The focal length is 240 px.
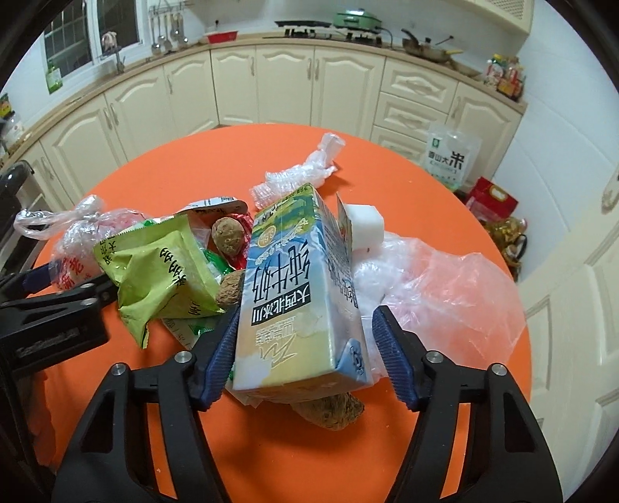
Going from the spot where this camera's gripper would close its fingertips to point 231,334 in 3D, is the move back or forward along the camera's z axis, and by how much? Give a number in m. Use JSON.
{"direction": "back", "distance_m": 0.039}

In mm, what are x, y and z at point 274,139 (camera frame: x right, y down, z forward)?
(-44, -148, 290)

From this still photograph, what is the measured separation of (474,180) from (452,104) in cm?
51.2

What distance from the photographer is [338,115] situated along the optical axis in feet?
4.389

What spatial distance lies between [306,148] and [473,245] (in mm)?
219

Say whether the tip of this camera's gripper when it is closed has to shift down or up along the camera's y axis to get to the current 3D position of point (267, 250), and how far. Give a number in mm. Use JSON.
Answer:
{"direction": "up", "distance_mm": 37}

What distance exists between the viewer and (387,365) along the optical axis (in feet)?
0.273

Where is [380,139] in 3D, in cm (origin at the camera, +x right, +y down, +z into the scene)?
(45.7, -70.2, 134.4)

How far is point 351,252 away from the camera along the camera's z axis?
0.134 meters

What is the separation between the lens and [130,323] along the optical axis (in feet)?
0.307

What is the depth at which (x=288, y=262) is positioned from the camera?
4.00 inches

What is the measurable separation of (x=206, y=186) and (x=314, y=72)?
139.1cm

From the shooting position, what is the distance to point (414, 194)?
0.775 ft

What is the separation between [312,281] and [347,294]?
0.020 metres

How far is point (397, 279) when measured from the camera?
0.126m

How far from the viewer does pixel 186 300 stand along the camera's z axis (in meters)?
0.113

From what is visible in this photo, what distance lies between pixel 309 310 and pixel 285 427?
0.284 feet

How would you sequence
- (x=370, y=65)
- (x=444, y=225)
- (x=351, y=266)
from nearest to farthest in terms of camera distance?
1. (x=351, y=266)
2. (x=444, y=225)
3. (x=370, y=65)

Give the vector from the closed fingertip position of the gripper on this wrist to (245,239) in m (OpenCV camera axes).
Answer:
(-0.045, -0.044, 0.037)

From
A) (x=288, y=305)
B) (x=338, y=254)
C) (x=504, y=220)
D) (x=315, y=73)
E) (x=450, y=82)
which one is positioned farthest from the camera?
(x=315, y=73)

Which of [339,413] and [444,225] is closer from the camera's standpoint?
[339,413]

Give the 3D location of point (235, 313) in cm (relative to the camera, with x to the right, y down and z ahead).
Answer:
(-3.3, 2.8, 10.2)

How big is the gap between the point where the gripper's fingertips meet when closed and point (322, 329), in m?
0.057

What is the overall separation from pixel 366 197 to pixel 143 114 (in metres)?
1.584

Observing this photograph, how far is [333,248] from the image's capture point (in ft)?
0.352

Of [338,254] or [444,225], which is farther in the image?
[444,225]

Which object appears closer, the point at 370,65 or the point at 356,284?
the point at 356,284
